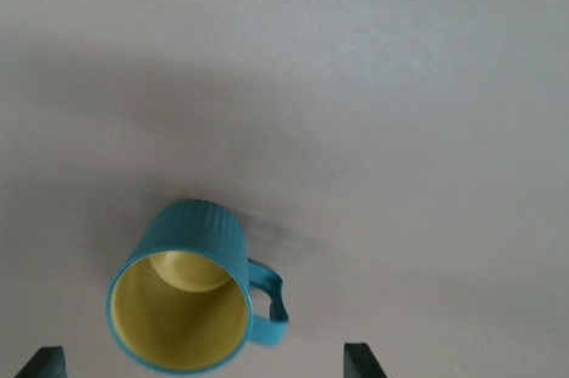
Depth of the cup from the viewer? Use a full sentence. The cup lies at roughly 32 centimetres from the camera.
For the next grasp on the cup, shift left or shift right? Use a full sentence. Relative to my fingers, the cup is on my left.
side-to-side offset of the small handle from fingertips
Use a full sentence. The left-right offset of the small handle with respect to the end effector is 3 centimetres to the right.
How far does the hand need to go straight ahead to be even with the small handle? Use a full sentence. Along the tool axis, the small handle sits beyond the tool tip by 11 centimetres.
